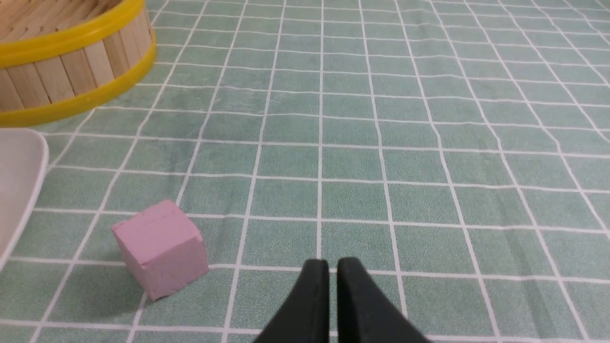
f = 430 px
60 mm: is the pink block wider than that?
no

Where along the depth axis is the pink block, counting from the camera? Answer in a sentence.
In this image, the depth of the pink block is roughly 222 mm.

